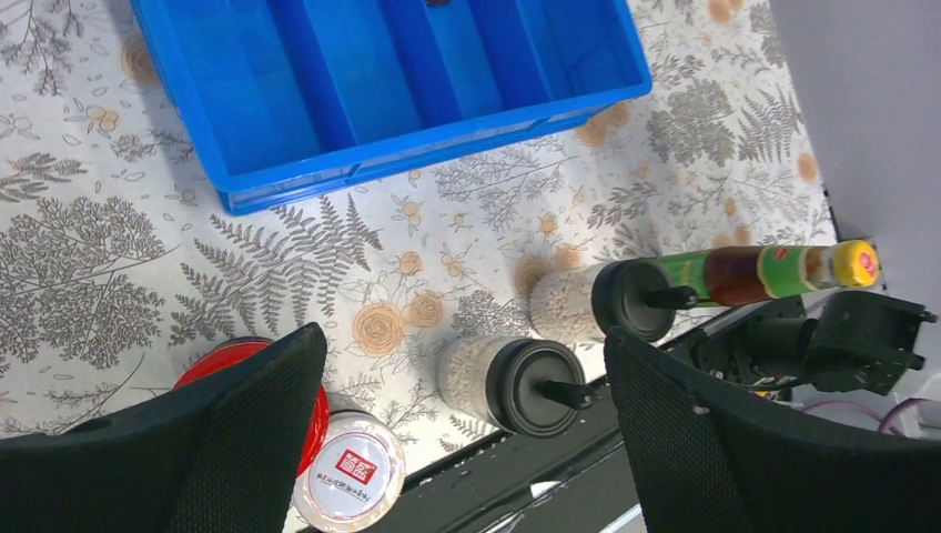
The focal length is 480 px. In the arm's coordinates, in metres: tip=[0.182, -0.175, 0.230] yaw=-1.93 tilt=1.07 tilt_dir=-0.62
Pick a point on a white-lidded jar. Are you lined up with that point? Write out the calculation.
White-lidded jar: at (347, 489)
Where the gripper would land, going straight down: (337, 333)
Offset right in the image ≈ -0.007 m, ignoring height (the point only appears right of the landing spot because of the viewpoint)
Offset up in the image ≈ -0.083 m
Image right, in the arm's axes = (cos(yaw), sin(yaw)) = (cos(-1.93), sin(-1.93)) = (-0.352, -0.936)
Image up, in the arm's axes = (-sin(yaw), cos(yaw)) = (0.936, -0.352)
Move = offset right × image right + offset up × image up = -0.007 × (-0.352, -0.936) + (-0.083) × (0.936, -0.352) = (-0.075, 0.036) m
Goal = tip + move = (0.182, -0.175) + (-0.075, 0.036) = (0.107, -0.139) m
Length of the move = √((-0.075)² + 0.036²) = 0.083 m
Lined up (within 0.02 m)? 0.083 ≥ 0.02, so no
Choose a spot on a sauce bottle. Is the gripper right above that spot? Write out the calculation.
Sauce bottle: at (736, 274)
Where the gripper would land, going straight down: (337, 333)
Offset right in the image ≈ 0.297 m
Offset up in the image ≈ 0.049 m
Image right, in the arm's axes = (cos(yaw), sin(yaw)) = (cos(-1.93), sin(-1.93)) = (-0.352, -0.936)
Image up, in the arm's axes = (-sin(yaw), cos(yaw)) = (0.936, -0.352)
Move = offset right × image right + offset up × image up = 0.297 × (-0.352, -0.936) + 0.049 × (0.936, -0.352) = (-0.059, -0.295) m
Goal = tip + move = (0.182, -0.175) + (-0.059, -0.295) = (0.123, -0.470) m
Length of the move = √((-0.059)² + (-0.295)²) = 0.301 m
Lined up (within 0.02 m)? 0.301 ≥ 0.02, so no
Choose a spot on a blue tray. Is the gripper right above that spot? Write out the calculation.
Blue tray: at (334, 93)
Where the gripper would land, going straight down: (337, 333)
Offset right in the image ≈ -0.019 m
Offset up in the image ≈ 0.154 m
Image right, in the arm's axes = (cos(yaw), sin(yaw)) = (cos(-1.93), sin(-1.93)) = (-0.352, -0.936)
Image up, in the arm's axes = (-sin(yaw), cos(yaw)) = (0.936, -0.352)
Move = offset right × image right + offset up × image up = -0.019 × (-0.352, -0.936) + 0.154 × (0.936, -0.352) = (0.151, -0.036) m
Goal = tip + move = (0.182, -0.175) + (0.151, -0.036) = (0.333, -0.211) m
Length of the move = √(0.151² + (-0.036)²) = 0.155 m
Lined up (within 0.02 m)? 0.155 ≥ 0.02, so no
